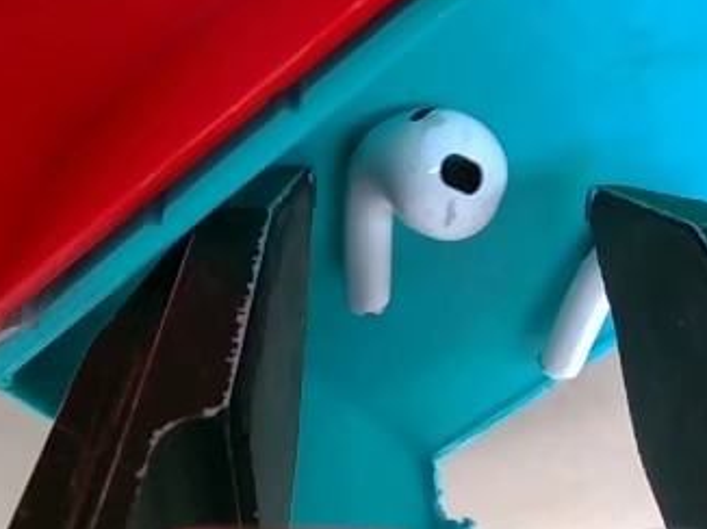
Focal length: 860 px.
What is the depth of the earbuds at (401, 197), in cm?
9.9
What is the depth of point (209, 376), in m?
0.06
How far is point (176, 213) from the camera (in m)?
0.07
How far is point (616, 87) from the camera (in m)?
0.10
